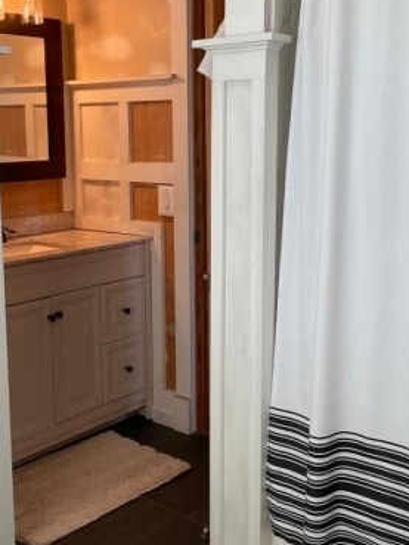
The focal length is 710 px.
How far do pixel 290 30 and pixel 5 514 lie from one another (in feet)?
5.36

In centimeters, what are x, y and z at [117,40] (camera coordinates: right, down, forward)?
(-41, -110, 329)

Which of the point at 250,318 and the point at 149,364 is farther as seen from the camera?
the point at 149,364

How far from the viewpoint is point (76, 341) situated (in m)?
3.04

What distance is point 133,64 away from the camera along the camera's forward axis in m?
3.25

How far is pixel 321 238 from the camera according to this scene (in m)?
1.69

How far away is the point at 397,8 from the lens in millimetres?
1519

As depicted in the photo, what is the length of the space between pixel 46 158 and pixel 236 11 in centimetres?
179

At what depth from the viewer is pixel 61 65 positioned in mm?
3372

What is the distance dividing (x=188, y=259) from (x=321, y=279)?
1.50 metres

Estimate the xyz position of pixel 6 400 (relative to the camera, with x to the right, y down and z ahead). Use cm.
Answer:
(-60, 39, 214)

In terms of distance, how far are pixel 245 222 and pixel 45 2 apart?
2.07 metres

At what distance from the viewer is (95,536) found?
8.04ft

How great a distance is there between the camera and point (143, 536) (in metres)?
2.46

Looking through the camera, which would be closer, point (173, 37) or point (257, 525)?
point (257, 525)

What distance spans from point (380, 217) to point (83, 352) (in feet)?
5.87

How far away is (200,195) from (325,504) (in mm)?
1655

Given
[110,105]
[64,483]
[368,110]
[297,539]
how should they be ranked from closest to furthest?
[368,110]
[297,539]
[64,483]
[110,105]

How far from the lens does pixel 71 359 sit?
9.95ft

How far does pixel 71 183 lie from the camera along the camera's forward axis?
353cm

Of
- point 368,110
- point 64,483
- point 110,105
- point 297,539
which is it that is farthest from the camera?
point 110,105

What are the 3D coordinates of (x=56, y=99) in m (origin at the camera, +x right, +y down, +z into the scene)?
(-0.72, -0.84, 3.37)

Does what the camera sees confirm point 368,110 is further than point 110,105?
No
